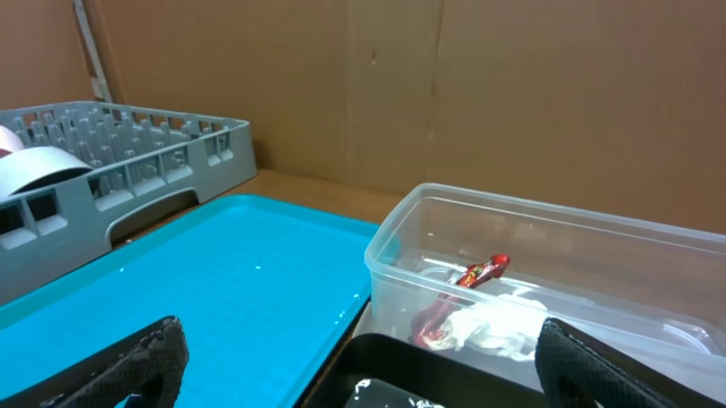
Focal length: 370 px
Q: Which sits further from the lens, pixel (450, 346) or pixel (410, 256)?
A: pixel (410, 256)
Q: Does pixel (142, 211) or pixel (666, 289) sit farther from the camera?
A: pixel (142, 211)
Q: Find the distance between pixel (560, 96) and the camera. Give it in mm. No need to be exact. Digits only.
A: 496
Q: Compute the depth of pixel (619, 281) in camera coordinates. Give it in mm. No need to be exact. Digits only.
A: 372
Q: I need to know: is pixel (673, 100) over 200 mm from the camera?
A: yep
